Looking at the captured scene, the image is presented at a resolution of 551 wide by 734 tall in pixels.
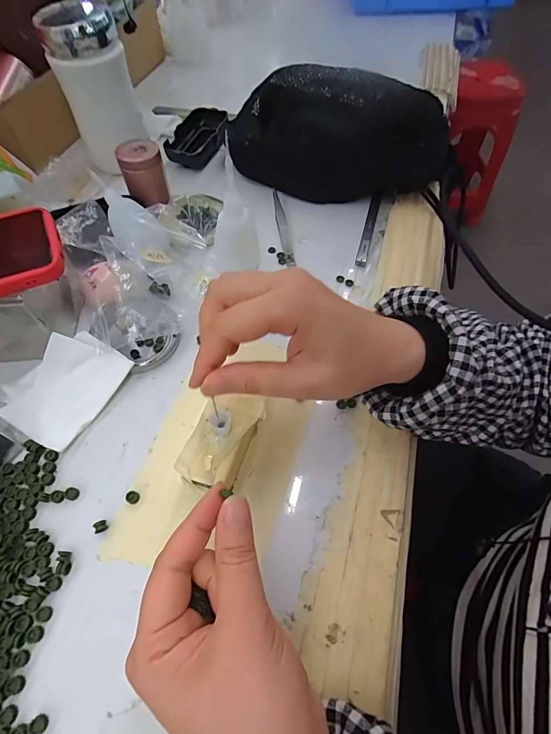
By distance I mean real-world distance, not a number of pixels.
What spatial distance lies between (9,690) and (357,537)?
0.222 metres

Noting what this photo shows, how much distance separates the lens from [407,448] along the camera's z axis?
27.5 cm

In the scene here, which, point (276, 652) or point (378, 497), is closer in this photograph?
point (276, 652)

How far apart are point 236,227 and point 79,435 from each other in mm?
220

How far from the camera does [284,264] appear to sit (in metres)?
0.384

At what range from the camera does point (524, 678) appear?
196mm

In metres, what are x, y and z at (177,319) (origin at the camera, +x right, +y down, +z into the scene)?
(-0.091, -0.044, 0.339)

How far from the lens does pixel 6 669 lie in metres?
0.202

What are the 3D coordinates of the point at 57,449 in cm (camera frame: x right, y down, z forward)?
(-16.5, 6.3, 27.1)

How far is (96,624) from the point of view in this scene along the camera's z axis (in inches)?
8.65

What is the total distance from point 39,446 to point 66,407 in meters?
0.034

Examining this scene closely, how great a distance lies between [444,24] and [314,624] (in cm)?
118.3

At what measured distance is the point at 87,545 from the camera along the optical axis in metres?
0.240

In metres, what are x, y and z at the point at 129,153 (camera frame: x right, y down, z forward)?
(-0.150, -0.220, 0.381)

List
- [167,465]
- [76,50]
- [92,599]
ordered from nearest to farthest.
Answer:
[92,599] < [167,465] < [76,50]

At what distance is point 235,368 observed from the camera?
20.2 cm

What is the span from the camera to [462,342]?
221 mm

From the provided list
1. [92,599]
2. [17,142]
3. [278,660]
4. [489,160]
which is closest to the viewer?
[278,660]

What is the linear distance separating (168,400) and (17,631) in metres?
0.171

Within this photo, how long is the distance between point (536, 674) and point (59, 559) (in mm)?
292

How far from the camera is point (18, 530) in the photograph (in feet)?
0.790

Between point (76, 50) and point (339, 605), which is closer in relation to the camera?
point (339, 605)

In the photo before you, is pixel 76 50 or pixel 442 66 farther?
pixel 442 66
